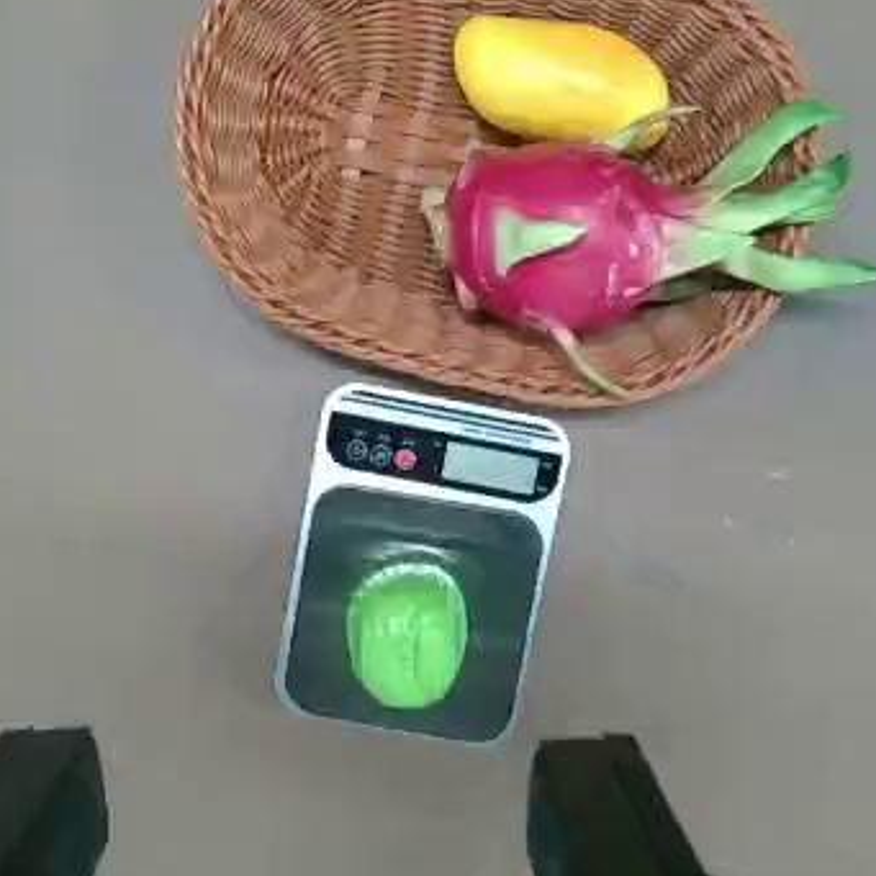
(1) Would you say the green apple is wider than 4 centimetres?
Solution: Yes.
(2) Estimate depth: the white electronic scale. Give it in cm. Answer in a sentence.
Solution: The distance between the camera and the white electronic scale comes out to 59.1 centimetres.
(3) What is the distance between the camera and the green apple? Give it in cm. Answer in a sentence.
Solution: The camera sees the green apple at a depth of 51.7 centimetres.
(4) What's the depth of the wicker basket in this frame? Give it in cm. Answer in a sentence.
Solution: From the lens, the wicker basket is about 57.4 centimetres away.
